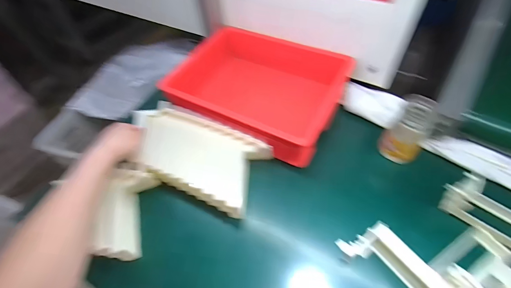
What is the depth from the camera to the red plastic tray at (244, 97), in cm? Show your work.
Edge pixels: (163, 78), (315, 154)
Physical size parallel to the image plane ~ 37.4 cm
Size in the image = sqrt((315 - 163)**2 + (154 - 78)**2) = 170 px
Focal length ~ 270 px
Distance = focal length * physical size / size in the image = 270 * 37.4 / 170 = 59.4 cm
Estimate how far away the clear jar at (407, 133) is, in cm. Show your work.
Edge pixels: (427, 97), (390, 160)
Physical size parallel to the image plane ~ 13.3 cm
Size in the image = sqrt((427 - 390)**2 + (160 - 97)**2) = 73 px
Distance = focal length * physical size / size in the image = 270 * 13.3 / 73 = 49.2 cm
